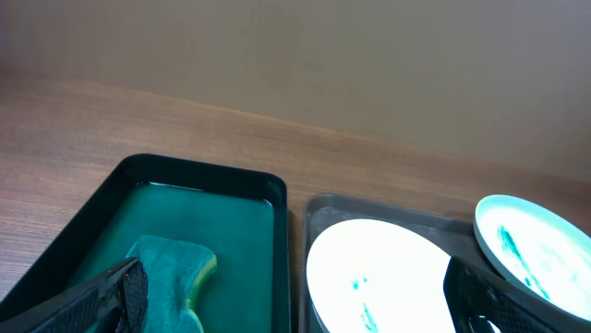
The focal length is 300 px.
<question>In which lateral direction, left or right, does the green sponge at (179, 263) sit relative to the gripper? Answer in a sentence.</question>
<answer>For alignment with the green sponge at (179, 263), the direction of travel is left.</answer>
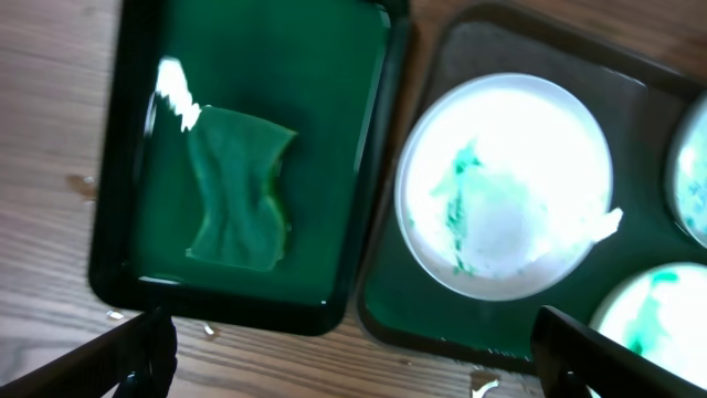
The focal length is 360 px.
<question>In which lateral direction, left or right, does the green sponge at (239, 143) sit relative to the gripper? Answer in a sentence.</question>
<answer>For alignment with the green sponge at (239, 143), the direction of travel is left.</answer>
